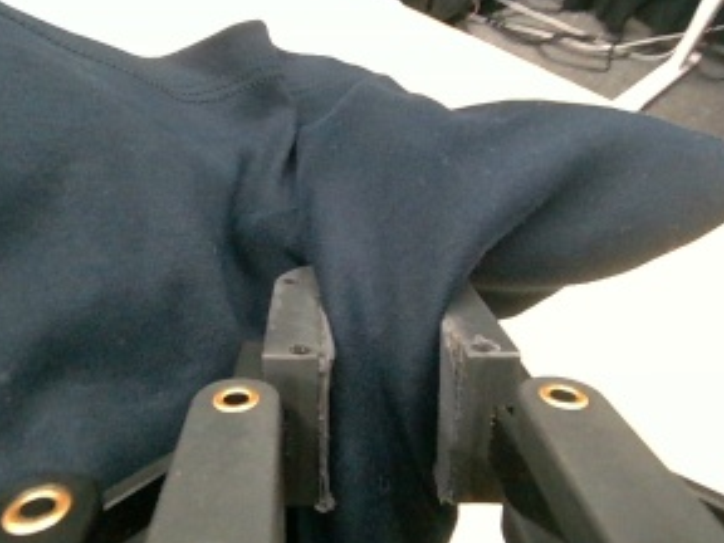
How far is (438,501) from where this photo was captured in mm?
87

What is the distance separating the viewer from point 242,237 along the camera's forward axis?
0.397 feet

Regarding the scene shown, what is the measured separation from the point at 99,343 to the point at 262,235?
0.045 m

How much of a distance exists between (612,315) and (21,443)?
291 mm

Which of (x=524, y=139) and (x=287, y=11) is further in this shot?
(x=287, y=11)

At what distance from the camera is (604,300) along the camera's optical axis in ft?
1.018

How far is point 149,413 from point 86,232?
0.032m

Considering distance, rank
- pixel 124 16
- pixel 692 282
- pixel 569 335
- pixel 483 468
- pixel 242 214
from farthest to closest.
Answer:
1. pixel 124 16
2. pixel 692 282
3. pixel 569 335
4. pixel 242 214
5. pixel 483 468

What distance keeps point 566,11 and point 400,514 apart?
2276mm

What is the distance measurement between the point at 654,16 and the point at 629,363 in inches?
78.94

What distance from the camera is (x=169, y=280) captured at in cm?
9.4

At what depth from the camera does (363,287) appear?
3.55 inches

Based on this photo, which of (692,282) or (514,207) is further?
(692,282)

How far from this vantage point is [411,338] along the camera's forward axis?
8.4cm

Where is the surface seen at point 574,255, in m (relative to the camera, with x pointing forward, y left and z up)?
(0.100, -0.037, 0.003)

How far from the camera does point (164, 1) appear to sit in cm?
47.9

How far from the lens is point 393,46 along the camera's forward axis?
1.520 feet

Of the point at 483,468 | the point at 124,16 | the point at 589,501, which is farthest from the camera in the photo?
the point at 124,16

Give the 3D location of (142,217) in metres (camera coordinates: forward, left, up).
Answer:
(0.095, 0.040, 0.010)

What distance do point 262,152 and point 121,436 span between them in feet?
0.275

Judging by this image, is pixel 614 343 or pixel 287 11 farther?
pixel 287 11

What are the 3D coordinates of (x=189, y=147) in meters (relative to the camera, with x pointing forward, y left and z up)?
(0.125, 0.040, 0.029)

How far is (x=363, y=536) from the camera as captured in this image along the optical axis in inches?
3.31
